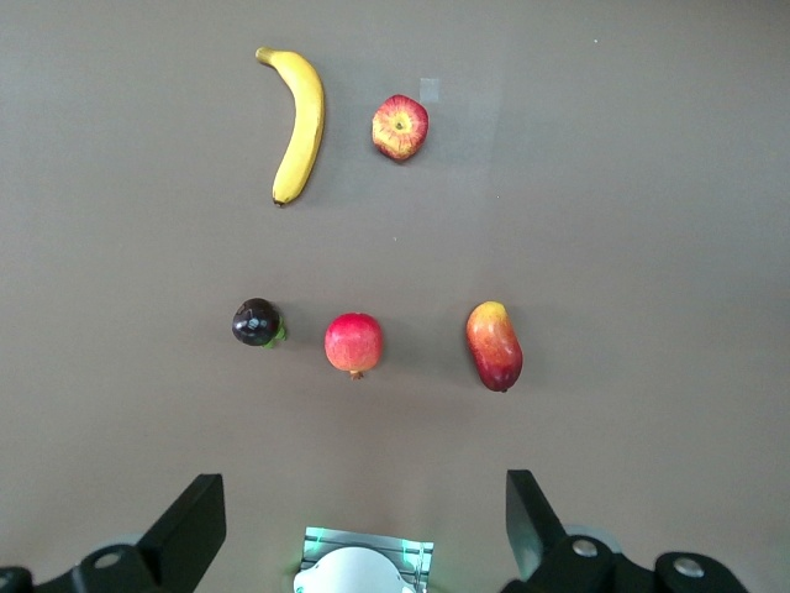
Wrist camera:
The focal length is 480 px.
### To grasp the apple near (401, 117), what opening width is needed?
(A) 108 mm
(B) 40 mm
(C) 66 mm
C

